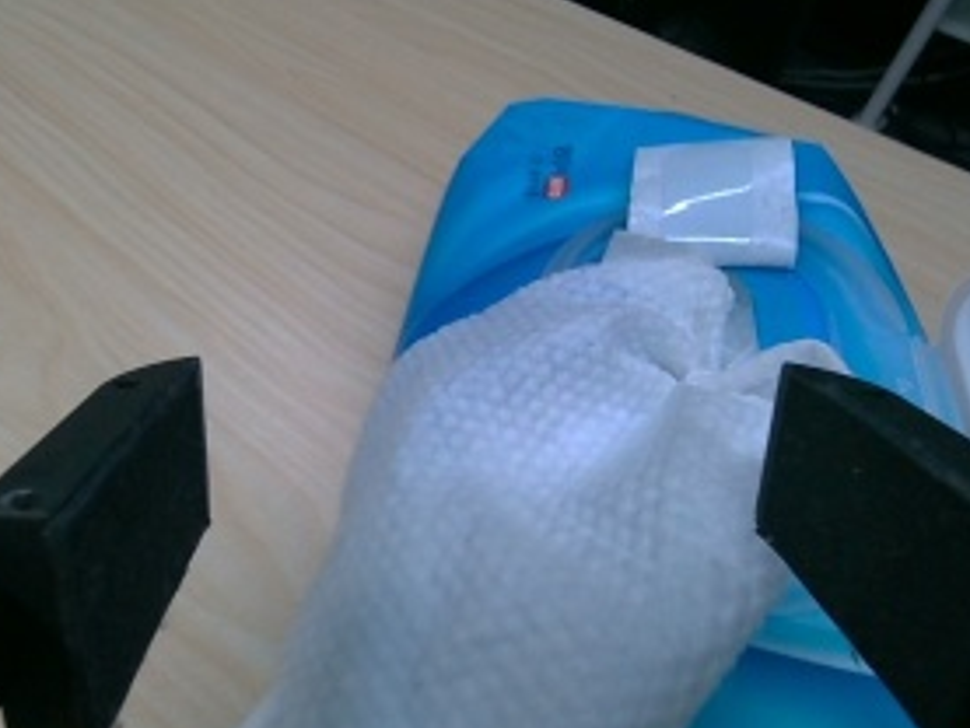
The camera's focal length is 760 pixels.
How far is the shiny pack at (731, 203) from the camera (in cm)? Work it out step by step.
Physical span ≈ 3.6 cm
Opposite edges: (632, 203), (796, 203)
Apparent span = 796 - 632 = 164 px
Distance from the camera = focal length · physical span / apparent span = 760 · 3.6 / 164 = 16.7 cm
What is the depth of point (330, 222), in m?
0.281
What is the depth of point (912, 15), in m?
1.755
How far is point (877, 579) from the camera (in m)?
0.078
